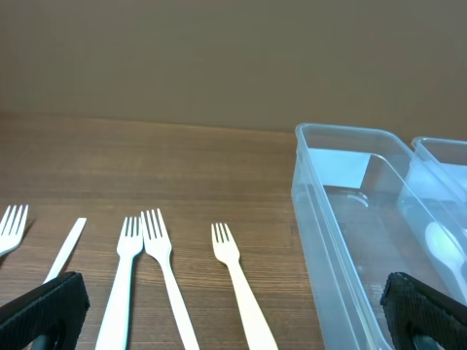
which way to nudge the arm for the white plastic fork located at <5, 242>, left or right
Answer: left
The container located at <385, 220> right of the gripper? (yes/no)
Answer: yes
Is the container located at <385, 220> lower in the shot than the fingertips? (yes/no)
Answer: no
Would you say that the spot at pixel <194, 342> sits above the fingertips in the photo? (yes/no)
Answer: no
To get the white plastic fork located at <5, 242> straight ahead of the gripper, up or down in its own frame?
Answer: down
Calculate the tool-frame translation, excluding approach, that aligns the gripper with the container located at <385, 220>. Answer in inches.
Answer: 8in to the right, then 6in down
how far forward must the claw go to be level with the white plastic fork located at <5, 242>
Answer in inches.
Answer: 7in
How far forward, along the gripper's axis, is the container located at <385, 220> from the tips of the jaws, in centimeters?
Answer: 27cm
